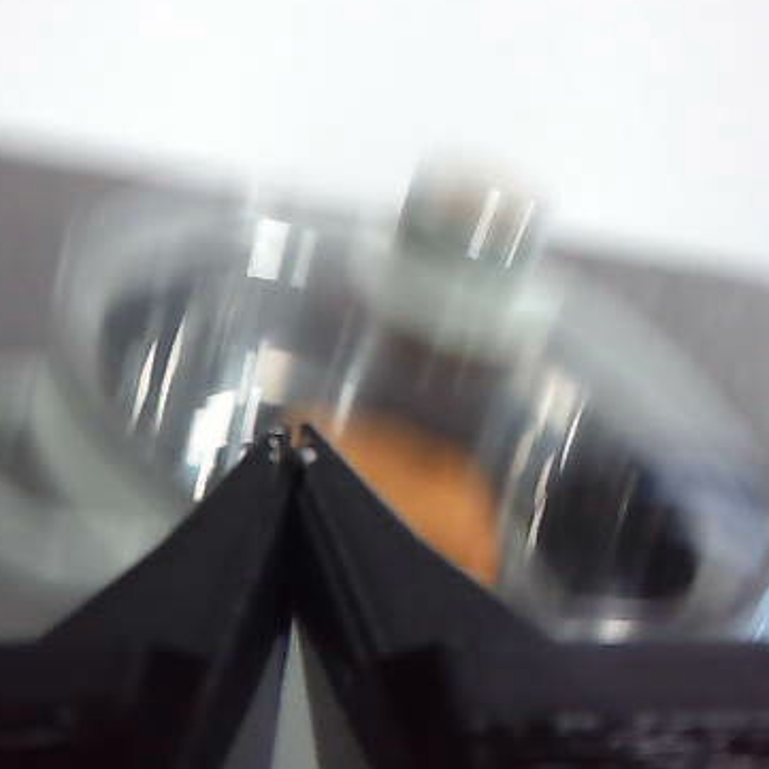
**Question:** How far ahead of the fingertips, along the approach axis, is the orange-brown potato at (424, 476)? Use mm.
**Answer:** 199 millimeters

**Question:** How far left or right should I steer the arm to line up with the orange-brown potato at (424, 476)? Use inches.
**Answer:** right 2.0 inches

